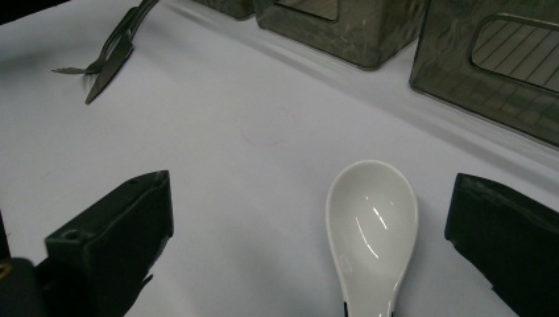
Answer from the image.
What's the depth of the point at [17, 165] in this frame? Around 220mm
How far is the desk at [251, 132] beyond the point at [373, 260] as seen from the camera? Around 69mm
Roughly how far is the point at [542, 48] from the desk at [251, 132] in the actual scene? Around 230mm
the depth at the point at [542, 48]? Around 217mm
